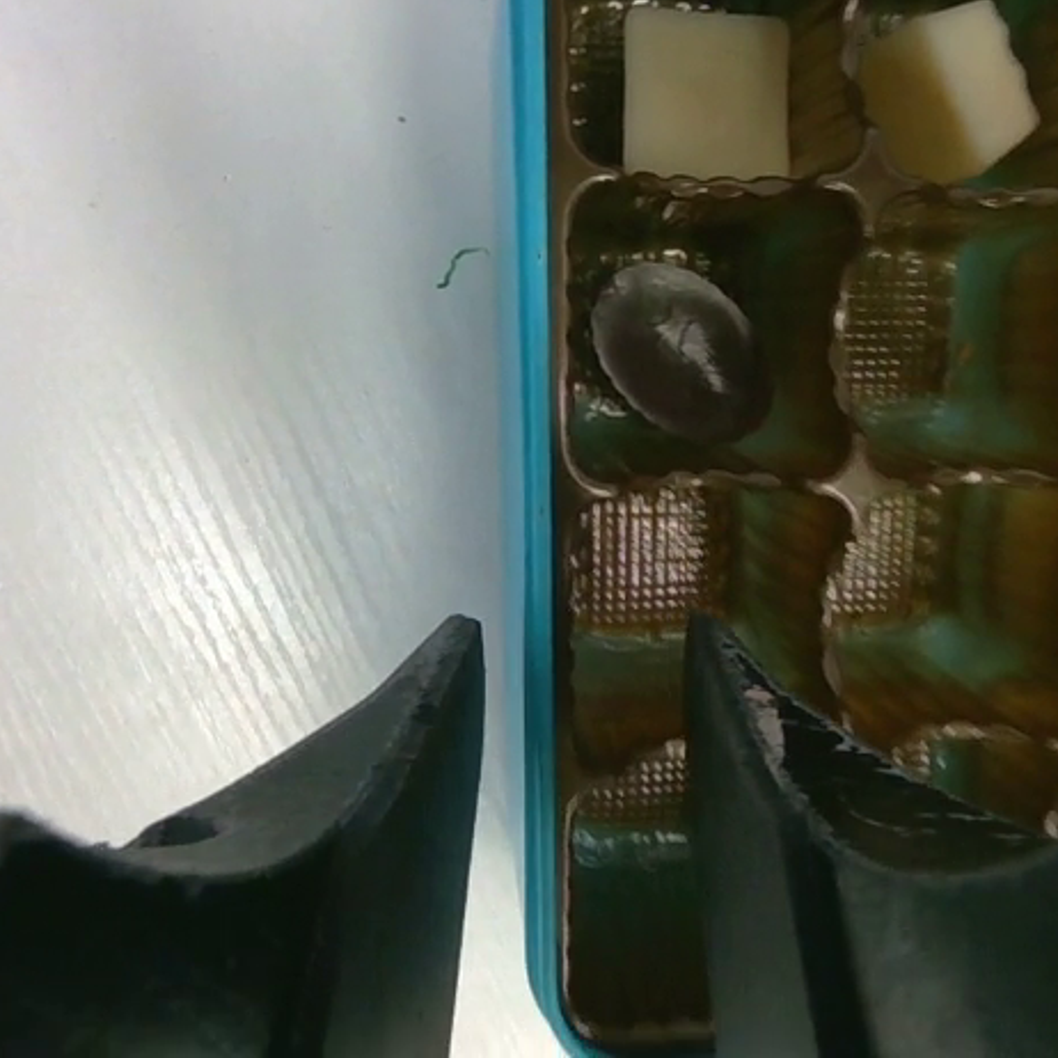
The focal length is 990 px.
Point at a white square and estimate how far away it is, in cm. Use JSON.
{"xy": [704, 56], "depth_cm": 15.6}
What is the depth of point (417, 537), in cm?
18.5
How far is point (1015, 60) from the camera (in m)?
0.16
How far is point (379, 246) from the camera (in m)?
0.18
